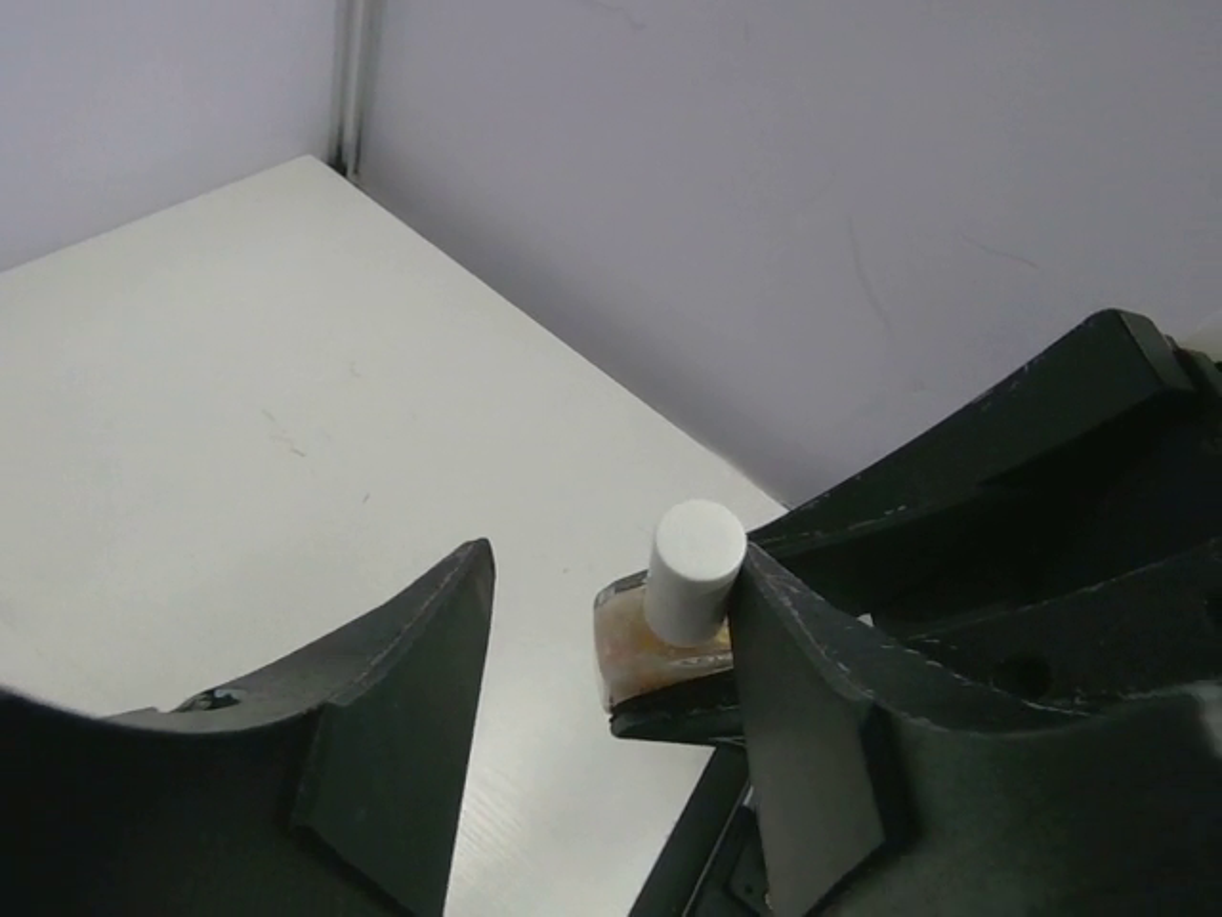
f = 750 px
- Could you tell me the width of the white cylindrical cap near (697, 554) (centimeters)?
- Looks like 1.4 cm.
